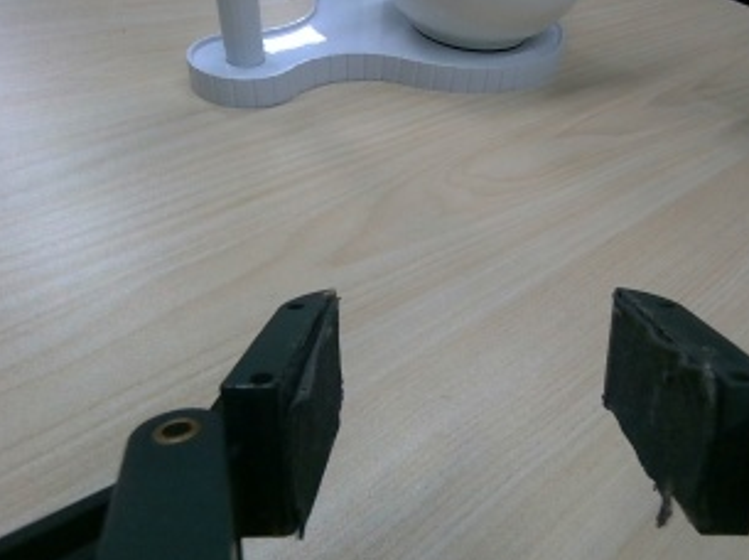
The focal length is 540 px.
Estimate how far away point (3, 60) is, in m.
0.275
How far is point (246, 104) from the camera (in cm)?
27.0
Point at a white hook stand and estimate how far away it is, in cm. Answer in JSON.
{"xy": [354, 42], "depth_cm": 30.5}
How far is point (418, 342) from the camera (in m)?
0.182
